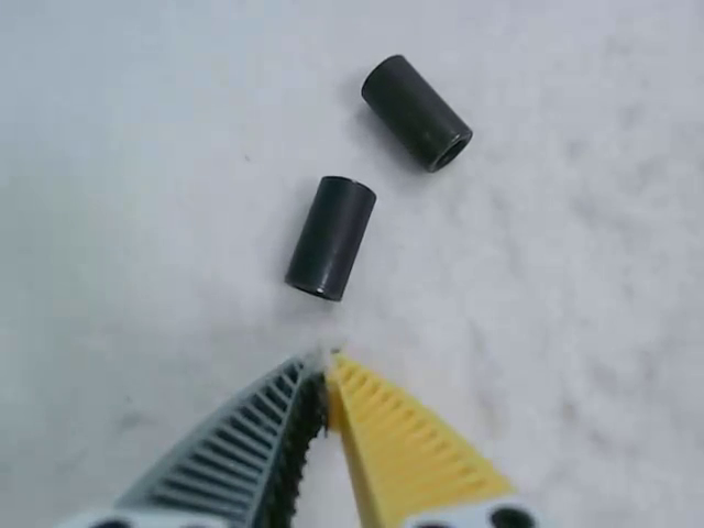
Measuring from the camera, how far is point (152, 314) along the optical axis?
0.513 feet

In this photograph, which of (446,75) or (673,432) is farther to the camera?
(446,75)

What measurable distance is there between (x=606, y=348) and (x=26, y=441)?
17.7 cm

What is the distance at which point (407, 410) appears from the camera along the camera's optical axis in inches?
4.18

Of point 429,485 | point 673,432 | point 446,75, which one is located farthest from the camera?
point 446,75

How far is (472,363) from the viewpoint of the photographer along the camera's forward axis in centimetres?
14.9

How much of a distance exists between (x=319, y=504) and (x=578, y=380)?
0.274 feet

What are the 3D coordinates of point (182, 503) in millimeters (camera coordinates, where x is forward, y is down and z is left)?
(79, 38, 27)

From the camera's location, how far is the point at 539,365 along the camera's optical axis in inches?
5.82

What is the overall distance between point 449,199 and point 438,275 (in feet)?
0.083

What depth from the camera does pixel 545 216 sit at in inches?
6.18

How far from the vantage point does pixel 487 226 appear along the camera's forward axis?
15.7cm

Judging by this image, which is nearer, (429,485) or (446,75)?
(429,485)

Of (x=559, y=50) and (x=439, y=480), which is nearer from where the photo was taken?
(x=439, y=480)

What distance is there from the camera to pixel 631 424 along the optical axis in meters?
0.143

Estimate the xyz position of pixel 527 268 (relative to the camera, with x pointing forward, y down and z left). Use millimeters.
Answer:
(154, 1, -54)

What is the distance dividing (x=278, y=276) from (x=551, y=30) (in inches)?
5.00

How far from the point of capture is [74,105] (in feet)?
0.570

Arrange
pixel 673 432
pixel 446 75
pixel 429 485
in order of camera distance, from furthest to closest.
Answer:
1. pixel 446 75
2. pixel 673 432
3. pixel 429 485

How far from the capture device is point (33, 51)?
0.181 meters

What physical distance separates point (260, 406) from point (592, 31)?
0.541 ft

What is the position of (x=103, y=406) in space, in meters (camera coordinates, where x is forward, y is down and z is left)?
(0.151, 0.043, 0.076)

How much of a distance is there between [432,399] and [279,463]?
66mm
